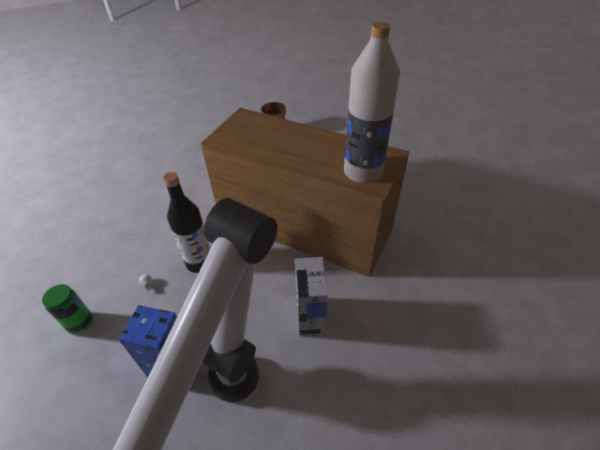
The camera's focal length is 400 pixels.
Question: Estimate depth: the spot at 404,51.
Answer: Roughly 1.917 m from the viewpoint.

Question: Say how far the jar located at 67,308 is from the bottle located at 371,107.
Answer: About 0.765 m, straight-line.

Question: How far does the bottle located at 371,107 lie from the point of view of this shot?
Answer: Depth: 0.729 m.

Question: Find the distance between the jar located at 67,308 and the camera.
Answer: Its depth is about 0.867 m.

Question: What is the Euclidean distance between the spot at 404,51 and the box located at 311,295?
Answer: Looks like 1.563 m.

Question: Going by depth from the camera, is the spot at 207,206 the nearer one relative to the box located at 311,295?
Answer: Nope

